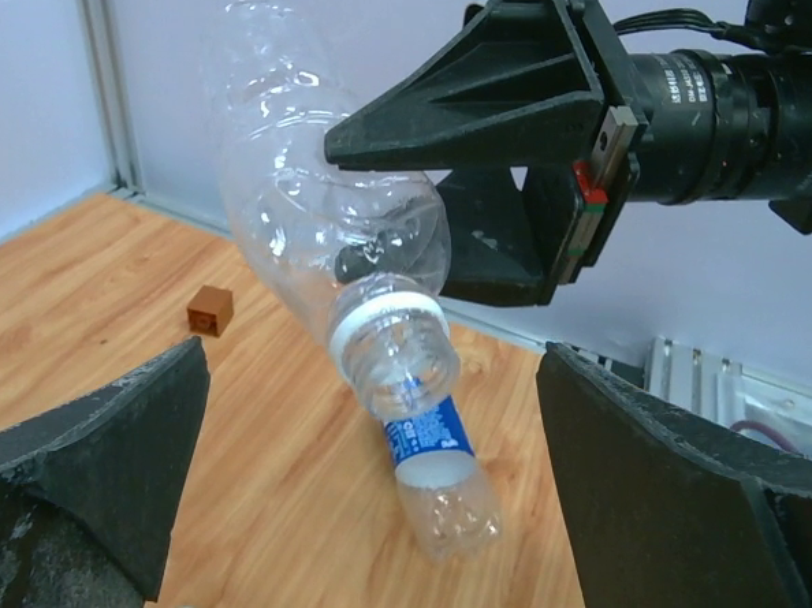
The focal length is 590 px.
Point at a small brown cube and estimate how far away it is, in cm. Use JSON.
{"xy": [209, 308], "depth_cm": 56.8}
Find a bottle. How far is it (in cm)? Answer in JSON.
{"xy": [338, 231], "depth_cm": 16.3}
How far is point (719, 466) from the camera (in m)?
0.078
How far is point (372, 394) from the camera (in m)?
0.147
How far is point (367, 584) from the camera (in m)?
0.406
